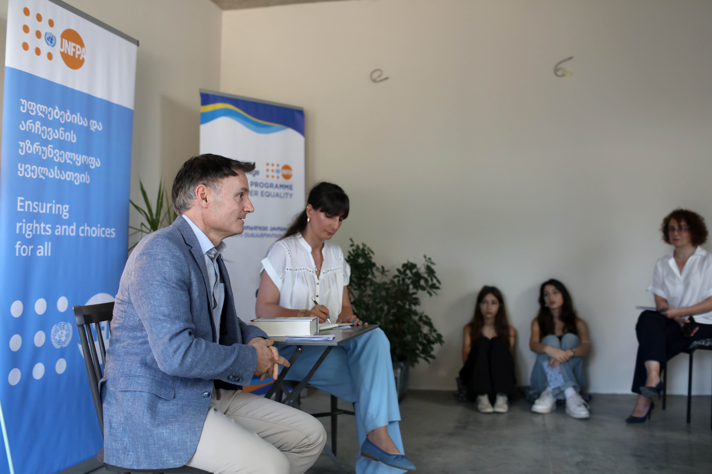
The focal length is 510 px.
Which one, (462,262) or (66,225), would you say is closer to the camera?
(66,225)

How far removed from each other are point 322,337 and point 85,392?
5.14ft

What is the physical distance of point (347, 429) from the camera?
3307 millimetres

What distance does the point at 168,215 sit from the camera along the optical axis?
3.72 m

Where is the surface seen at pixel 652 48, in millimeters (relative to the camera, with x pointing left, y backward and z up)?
(-2490, -4277, 1581)

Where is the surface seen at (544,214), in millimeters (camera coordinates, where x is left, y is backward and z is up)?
(-1626, -4387, 192)

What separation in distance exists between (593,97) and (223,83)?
3.35 meters

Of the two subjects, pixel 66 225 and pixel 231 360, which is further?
pixel 66 225

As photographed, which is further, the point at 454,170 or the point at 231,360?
the point at 454,170

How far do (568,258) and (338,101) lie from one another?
2.49 m

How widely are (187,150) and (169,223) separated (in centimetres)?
84

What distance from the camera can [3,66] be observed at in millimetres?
2523

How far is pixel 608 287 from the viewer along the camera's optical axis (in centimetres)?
427

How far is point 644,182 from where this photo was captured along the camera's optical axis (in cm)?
426

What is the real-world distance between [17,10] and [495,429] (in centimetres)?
348

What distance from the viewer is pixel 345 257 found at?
4.47 m

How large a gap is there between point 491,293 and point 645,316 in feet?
3.68

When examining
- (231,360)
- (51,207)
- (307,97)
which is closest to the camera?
(231,360)

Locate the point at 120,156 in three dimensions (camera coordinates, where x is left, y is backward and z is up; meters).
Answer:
(1.31, -2.83, 0.45)

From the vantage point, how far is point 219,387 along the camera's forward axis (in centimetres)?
162

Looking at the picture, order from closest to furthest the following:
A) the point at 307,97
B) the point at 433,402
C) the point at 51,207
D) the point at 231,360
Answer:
1. the point at 231,360
2. the point at 51,207
3. the point at 433,402
4. the point at 307,97

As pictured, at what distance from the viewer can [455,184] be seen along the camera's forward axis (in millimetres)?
4527

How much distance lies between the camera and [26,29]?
92.2 inches
